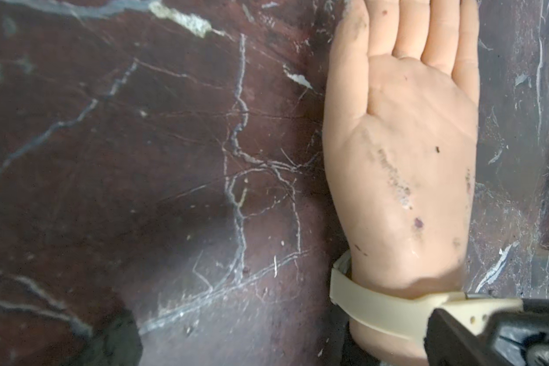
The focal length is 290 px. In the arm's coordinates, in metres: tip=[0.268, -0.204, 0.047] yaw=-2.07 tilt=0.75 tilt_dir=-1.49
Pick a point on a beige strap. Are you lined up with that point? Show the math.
Beige strap: pixel (394, 315)
Going straight down, the gripper lands at: (233, 281)
Error right in the image ≈ 0.052 m
Error up in the image ≈ -0.014 m
Image right, in the arm's axes = (cos(yaw), sin(yaw)) = (cos(-2.07), sin(-2.07)) = (-0.479, -0.878)
Image up, in the arm's axes = (-sin(yaw), cos(yaw)) = (0.878, -0.479)
Move = error right · image right + error up · image up = 0.052 · (-0.479, -0.878) + (-0.014) · (0.878, -0.479) = (-0.037, -0.039) m
New position = tip + move = (0.268, -0.204) + (-0.037, -0.039) = (0.231, -0.243) m
Length of the move = √((-0.037)² + (-0.039)²) = 0.054 m
Lined up (within 0.02 m)? 0.054 ≥ 0.02, so no
